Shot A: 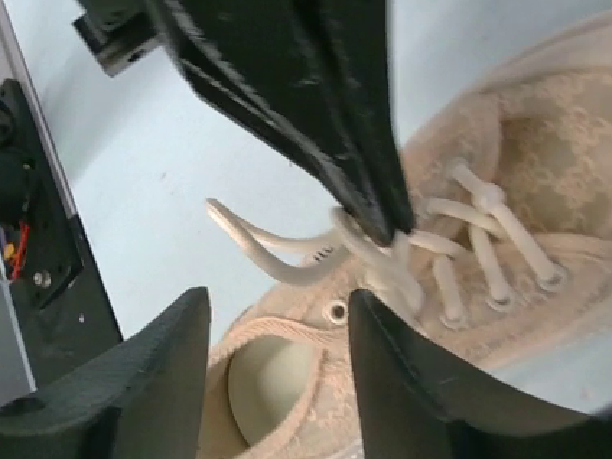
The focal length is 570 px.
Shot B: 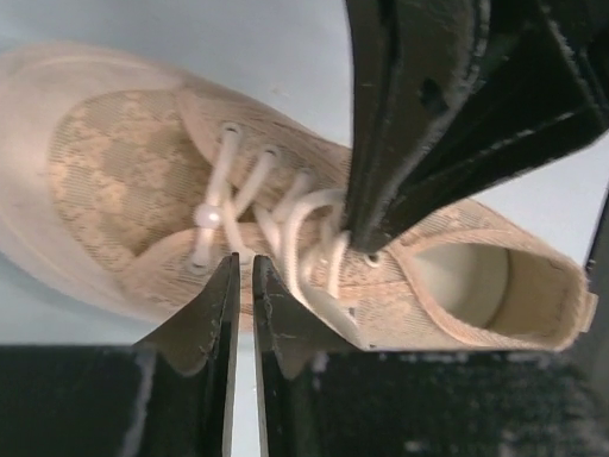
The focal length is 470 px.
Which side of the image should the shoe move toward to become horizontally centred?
right

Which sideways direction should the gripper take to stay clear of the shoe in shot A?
left

